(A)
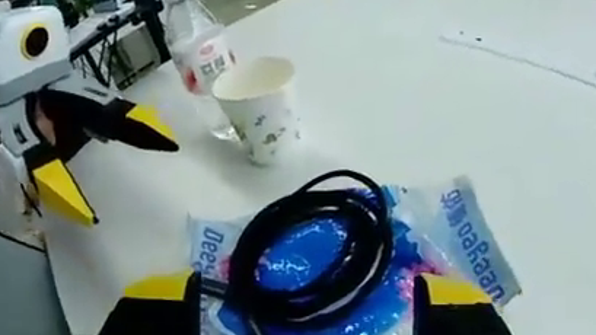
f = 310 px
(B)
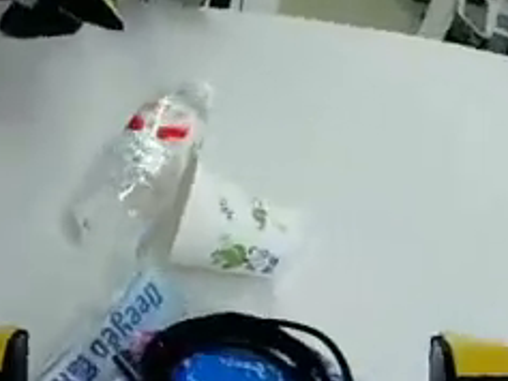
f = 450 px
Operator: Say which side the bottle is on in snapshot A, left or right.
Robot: left
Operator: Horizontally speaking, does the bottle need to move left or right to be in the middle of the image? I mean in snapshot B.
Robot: right
